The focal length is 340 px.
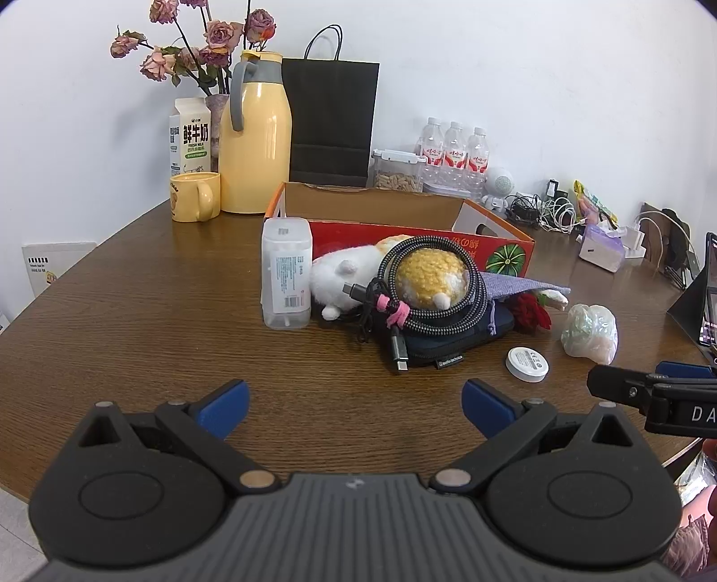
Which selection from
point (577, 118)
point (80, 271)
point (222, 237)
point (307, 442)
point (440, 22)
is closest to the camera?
point (307, 442)

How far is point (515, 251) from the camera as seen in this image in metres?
0.38

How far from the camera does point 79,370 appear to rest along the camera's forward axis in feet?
0.66

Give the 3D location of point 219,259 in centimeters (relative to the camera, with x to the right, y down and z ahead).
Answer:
(-17.6, -5.1, 40.3)

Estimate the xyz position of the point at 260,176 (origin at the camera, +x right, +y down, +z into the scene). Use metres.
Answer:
(-0.173, -0.222, 0.557)

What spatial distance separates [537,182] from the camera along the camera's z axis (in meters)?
0.85

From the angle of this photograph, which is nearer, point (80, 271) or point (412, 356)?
point (412, 356)

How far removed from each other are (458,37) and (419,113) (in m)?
0.26

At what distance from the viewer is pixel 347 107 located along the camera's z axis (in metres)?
0.63

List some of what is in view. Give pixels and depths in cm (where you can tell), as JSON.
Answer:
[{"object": "cable", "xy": [429, 286]}, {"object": "plush cat", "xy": [353, 268], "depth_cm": 27.1}]

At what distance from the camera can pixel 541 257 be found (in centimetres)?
57.1

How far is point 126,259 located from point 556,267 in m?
0.70

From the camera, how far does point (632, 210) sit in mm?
903

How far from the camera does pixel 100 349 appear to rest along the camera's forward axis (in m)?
0.23

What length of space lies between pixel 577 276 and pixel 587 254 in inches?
5.78

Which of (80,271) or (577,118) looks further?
(577,118)

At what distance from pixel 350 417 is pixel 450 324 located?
10.5 centimetres

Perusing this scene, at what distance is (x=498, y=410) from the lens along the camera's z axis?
10.5 centimetres
